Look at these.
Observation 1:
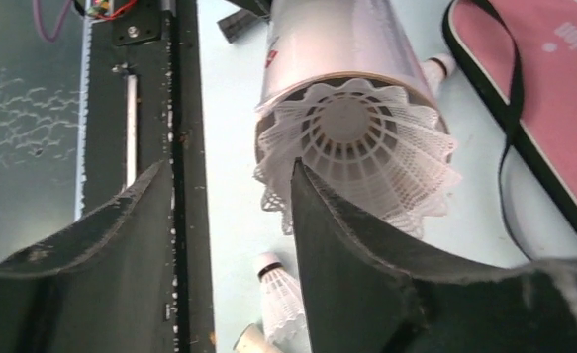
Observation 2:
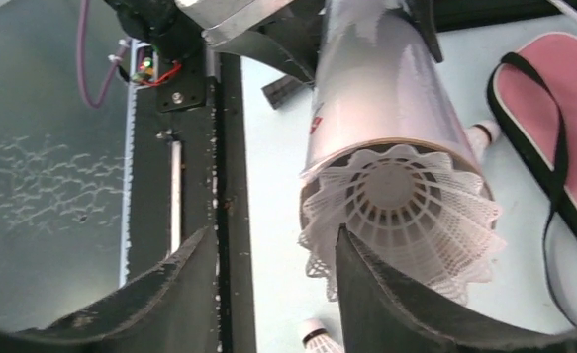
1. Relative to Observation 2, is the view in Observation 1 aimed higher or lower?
lower
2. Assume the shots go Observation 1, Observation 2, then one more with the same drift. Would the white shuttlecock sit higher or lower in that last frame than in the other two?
lower
